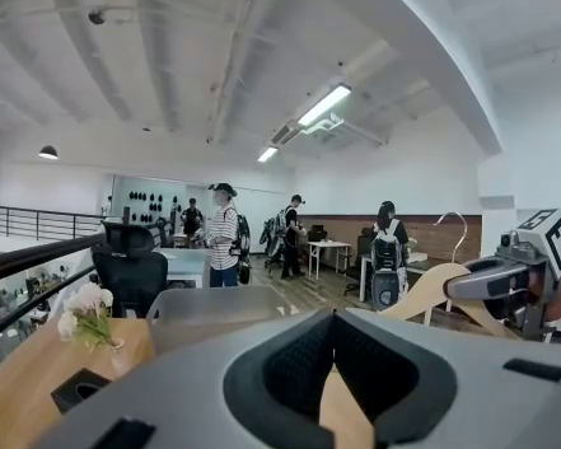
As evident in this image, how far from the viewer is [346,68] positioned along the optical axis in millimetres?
2088

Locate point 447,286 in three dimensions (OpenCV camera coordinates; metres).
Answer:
(0.188, 0.077, 0.164)

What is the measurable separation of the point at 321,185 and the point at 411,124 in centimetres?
278.0

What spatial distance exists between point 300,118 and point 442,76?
8.061ft

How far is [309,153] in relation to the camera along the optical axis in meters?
5.150

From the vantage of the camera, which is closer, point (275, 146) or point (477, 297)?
point (477, 297)

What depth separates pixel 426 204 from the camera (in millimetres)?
2408

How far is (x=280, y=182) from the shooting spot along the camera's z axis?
19.660 feet

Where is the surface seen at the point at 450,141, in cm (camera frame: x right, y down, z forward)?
(242.9, -123.7, 196.0)

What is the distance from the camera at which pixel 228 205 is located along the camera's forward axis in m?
2.136

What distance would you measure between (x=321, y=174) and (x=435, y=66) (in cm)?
439.3

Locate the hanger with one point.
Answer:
(440,286)

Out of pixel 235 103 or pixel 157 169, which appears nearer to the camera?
pixel 235 103

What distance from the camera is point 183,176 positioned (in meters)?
5.783

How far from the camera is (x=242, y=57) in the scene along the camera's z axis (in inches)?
85.55

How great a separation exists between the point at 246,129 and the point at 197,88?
5.245 feet

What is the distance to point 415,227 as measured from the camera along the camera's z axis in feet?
8.532

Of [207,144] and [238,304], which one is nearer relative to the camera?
[238,304]
